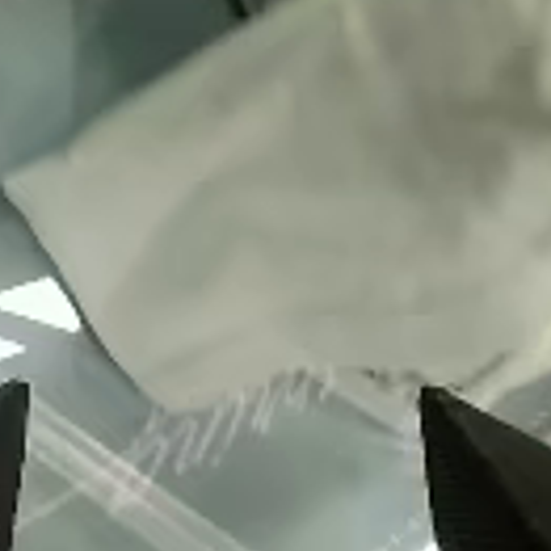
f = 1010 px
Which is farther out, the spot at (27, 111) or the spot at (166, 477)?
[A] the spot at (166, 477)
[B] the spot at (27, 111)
[A]
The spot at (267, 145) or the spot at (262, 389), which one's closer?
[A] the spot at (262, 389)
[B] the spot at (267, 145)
[B]
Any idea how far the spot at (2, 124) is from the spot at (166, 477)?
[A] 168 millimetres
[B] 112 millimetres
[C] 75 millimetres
[B]
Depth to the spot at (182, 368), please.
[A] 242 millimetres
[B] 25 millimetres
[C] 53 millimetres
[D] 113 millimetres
[A]
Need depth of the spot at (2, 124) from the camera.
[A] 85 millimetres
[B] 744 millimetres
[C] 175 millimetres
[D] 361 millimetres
[C]
